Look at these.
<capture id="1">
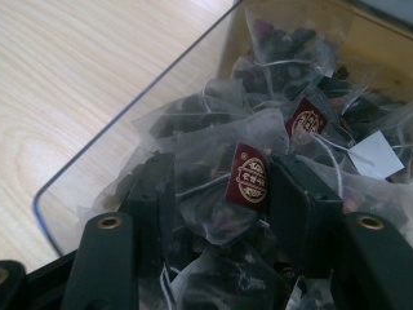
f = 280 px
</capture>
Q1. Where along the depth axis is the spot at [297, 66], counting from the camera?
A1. Roughly 13.8cm from the viewpoint.

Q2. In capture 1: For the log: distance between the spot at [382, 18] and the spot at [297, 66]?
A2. Roughly 3.8cm.

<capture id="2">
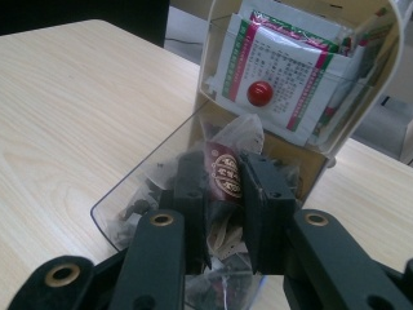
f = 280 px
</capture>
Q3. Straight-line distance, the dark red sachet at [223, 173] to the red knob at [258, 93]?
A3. Estimated: 10.8cm.

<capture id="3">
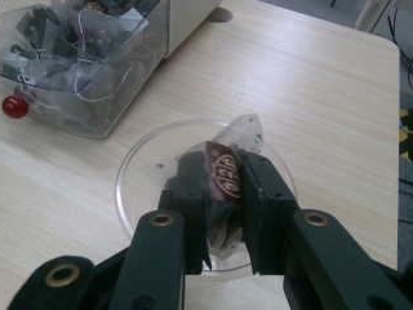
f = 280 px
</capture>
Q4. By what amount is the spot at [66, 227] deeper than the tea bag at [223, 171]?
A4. 8.7cm farther.

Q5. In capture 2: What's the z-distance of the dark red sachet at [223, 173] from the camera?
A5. The depth is 10.0cm.

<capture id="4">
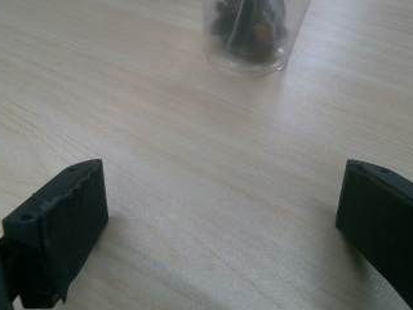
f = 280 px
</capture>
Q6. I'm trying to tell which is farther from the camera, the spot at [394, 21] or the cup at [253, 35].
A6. The spot at [394, 21] is more distant.

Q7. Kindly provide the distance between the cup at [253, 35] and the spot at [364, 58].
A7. Estimated: 7.4cm.

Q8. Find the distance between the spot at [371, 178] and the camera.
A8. Somewhere near 7.6cm.

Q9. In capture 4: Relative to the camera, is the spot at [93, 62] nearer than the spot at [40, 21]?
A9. yes

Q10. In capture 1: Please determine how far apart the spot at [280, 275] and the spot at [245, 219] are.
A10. Around 2.5cm, point to point.

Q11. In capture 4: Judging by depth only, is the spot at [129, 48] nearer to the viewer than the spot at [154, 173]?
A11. no

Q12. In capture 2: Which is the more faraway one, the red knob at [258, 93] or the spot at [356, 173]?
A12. Probably the spot at [356, 173].

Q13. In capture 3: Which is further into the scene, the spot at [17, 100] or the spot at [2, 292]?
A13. The spot at [17, 100] is the farther one.

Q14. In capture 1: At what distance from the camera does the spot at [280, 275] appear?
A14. Close to 9.6cm.

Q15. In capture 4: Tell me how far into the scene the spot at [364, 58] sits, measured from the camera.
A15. The spot at [364, 58] sits about 16.7cm away.

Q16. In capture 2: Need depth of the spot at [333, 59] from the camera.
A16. About 17.2cm from the camera.

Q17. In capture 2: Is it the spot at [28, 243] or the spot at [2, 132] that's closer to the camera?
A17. The spot at [28, 243] is closest.

